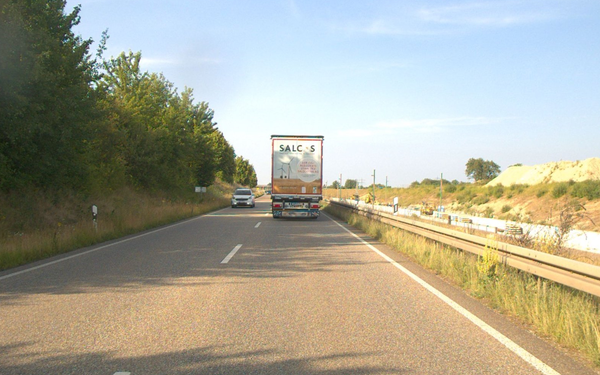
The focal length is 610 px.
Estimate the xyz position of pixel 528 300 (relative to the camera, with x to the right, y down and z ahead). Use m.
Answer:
(2.88, 1.35, 7.71)

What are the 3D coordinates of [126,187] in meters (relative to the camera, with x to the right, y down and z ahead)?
(-10.60, -0.03, 37.75)

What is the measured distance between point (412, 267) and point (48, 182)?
18.1 m

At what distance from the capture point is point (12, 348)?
608 cm

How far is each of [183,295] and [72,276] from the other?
3.23 meters

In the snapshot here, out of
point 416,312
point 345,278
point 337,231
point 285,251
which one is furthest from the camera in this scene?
point 337,231

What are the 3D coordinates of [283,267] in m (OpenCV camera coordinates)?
(-0.34, 1.53, 12.28)

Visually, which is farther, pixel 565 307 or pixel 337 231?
pixel 337 231

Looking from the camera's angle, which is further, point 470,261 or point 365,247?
point 365,247

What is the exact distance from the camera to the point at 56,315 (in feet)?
25.0

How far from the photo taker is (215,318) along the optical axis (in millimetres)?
7452

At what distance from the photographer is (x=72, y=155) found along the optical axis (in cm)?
2558

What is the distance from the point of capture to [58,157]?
25.9m

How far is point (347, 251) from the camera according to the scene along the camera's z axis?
51.9 feet

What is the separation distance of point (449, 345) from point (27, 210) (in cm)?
1875

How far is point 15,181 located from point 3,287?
504 inches

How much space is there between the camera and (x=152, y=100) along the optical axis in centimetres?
4620

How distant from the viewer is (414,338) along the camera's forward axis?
646 cm

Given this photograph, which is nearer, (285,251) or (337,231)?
(285,251)

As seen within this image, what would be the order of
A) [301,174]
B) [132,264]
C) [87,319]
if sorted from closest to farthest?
1. [87,319]
2. [132,264]
3. [301,174]

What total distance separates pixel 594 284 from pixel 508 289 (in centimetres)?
178

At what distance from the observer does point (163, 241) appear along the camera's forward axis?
1843 centimetres

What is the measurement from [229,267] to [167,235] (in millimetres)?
9443
